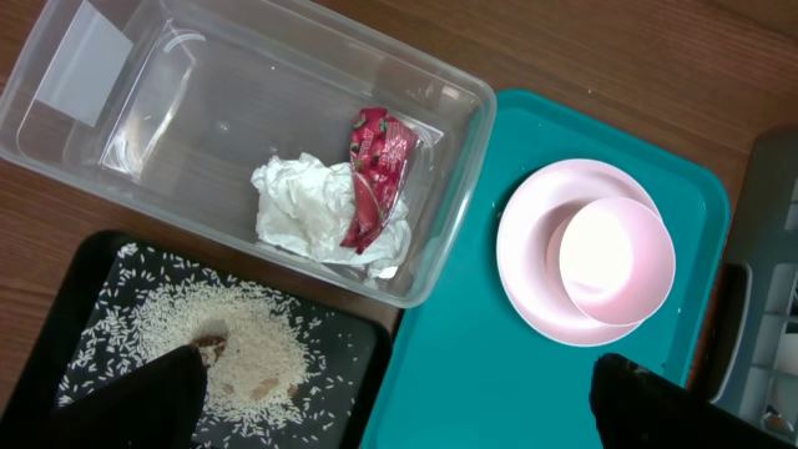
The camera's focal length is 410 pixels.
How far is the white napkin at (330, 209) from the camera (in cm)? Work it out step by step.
Real span ≈ 8.9 cm
Edge pixels: (315, 261), (344, 163)
Span in pixels = √((344 - 315)² + (261 - 163)²) = 102 px
Distance = focal length × real span / span in pixels = 410 × 8.9 / 102 = 35.8 cm
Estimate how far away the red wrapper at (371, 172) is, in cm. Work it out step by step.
Real span ≈ 12.2 cm
Edge pixels: (345, 246), (391, 117)
Span in pixels = √((391 - 345)² + (246 - 117)²) = 137 px
Distance = focal length × real span / span in pixels = 410 × 12.2 / 137 = 36.5 cm
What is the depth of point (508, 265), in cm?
40.1
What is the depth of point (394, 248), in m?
0.370
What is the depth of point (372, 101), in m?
0.394
